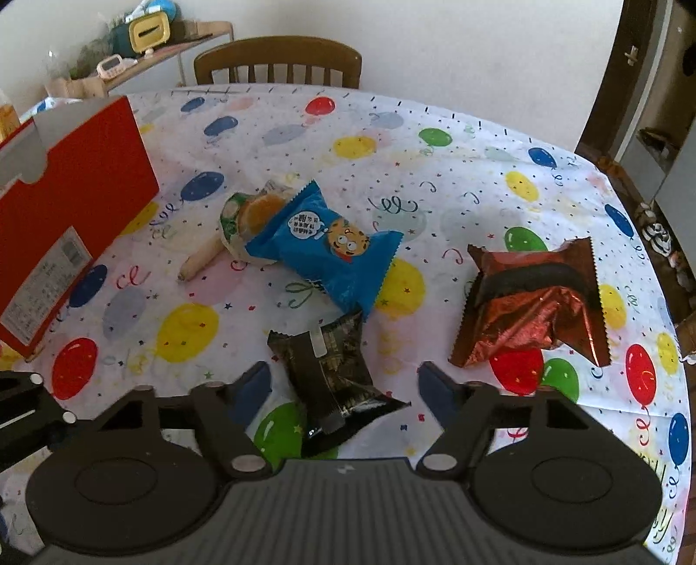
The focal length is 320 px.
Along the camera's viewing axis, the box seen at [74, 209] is 7 in out.
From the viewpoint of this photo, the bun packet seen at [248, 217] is 8 in away.
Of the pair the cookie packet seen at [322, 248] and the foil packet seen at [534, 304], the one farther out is the cookie packet.
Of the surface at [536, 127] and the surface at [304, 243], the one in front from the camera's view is the surface at [304, 243].
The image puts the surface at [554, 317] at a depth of 6 in.
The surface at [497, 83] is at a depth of 31 in.
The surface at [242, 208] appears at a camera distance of 8 in.
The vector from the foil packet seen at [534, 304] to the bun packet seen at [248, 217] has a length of 7 in.
